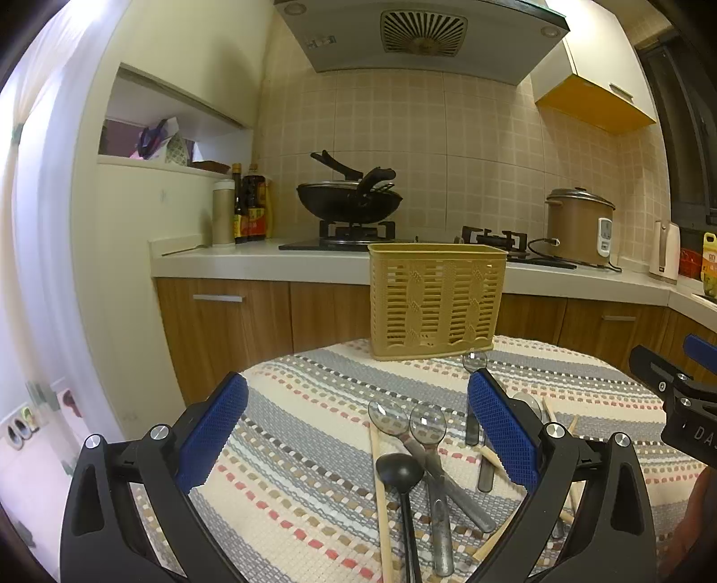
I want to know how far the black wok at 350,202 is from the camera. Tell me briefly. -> Roughly 0.670 m.
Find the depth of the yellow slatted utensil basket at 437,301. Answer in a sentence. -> I'd estimate 0.341 m.
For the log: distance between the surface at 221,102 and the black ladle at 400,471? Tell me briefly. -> Straight line: 1.129 m.
